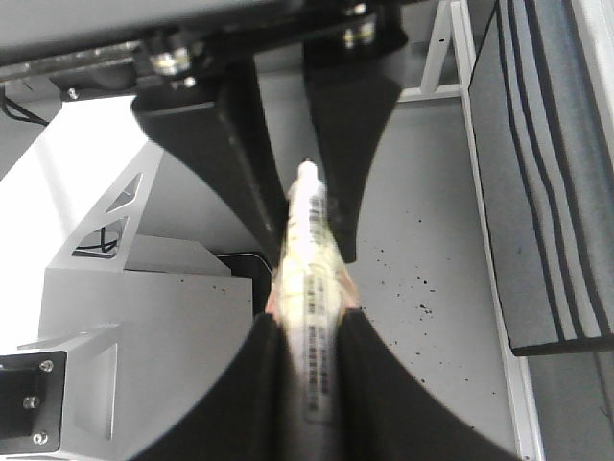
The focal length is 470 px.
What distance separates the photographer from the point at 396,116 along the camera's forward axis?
1.205m

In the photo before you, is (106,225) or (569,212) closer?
(569,212)

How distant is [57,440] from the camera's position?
31.7 centimetres

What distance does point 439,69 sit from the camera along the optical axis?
1.033m

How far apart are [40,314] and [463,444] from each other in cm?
49.8

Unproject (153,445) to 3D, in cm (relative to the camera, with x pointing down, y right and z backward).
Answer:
(3.1, -2.2, -6.5)

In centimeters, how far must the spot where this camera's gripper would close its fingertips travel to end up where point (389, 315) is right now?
97.9

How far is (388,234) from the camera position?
1.120 metres

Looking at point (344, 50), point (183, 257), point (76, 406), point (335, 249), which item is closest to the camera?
point (344, 50)

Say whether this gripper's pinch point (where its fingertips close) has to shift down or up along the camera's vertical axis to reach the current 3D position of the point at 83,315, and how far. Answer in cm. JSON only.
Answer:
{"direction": "down", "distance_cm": 7.1}

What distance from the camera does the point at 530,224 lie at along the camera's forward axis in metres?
0.497

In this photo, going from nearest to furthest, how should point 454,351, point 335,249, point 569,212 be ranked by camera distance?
1. point 335,249
2. point 569,212
3. point 454,351

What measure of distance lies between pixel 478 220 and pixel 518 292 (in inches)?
22.53

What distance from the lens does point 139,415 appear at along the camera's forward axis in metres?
0.572

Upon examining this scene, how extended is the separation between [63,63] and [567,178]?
0.411m

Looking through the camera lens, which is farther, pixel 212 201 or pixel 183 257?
pixel 212 201

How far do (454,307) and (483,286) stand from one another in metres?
0.080

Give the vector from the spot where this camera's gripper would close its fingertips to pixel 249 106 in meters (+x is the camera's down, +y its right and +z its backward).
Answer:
(-0.062, -0.017, -0.008)

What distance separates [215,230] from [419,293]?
518mm

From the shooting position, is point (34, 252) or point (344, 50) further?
point (34, 252)

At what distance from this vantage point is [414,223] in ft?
3.672

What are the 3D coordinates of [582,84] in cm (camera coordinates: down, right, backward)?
(-10.8, 21.4, -37.4)

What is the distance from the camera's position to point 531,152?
47.4cm

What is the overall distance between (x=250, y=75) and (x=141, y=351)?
538 millimetres

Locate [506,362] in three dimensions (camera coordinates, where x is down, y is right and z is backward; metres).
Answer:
(0.190, 0.262, -0.635)

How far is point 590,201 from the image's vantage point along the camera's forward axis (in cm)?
38.1

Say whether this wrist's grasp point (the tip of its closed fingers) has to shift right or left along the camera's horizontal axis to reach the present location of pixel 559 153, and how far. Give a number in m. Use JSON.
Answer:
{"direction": "right", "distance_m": 0.219}
